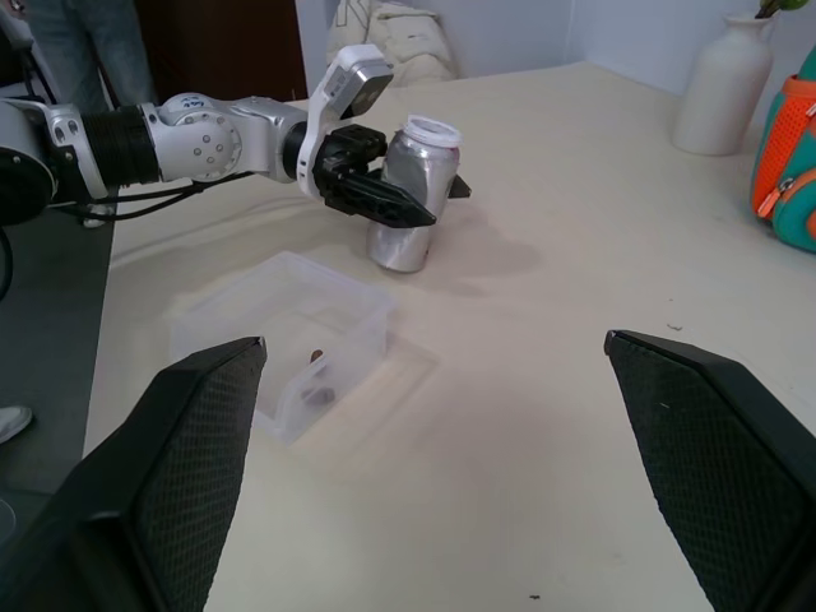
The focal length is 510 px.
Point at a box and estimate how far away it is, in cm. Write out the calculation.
Position in the image: (287, 337)
Opposite edges: (223, 284), (358, 384)
Size in the image = √((358 − 223)² + (384 − 284)²) = 168 px
True size ≈ 10.7 cm
Depth = focal length × true size / size in the image = 510 × 10.7 / 168 = 32.5 cm
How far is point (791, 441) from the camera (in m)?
0.06
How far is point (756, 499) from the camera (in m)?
0.06
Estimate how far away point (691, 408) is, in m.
0.07
